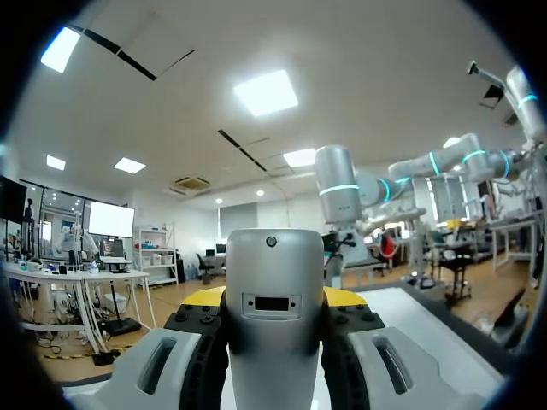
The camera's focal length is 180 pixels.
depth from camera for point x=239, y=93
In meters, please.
Approximately 1.645 meters.
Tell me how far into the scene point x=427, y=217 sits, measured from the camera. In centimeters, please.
Point x=427, y=217 sits about 343.4 centimeters away.
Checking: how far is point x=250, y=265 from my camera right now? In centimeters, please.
The camera is 7.7 centimeters from point x=250, y=265.
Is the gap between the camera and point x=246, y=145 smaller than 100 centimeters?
Nope
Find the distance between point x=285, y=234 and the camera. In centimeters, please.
About 8.0 centimeters.
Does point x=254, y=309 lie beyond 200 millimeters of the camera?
Nope
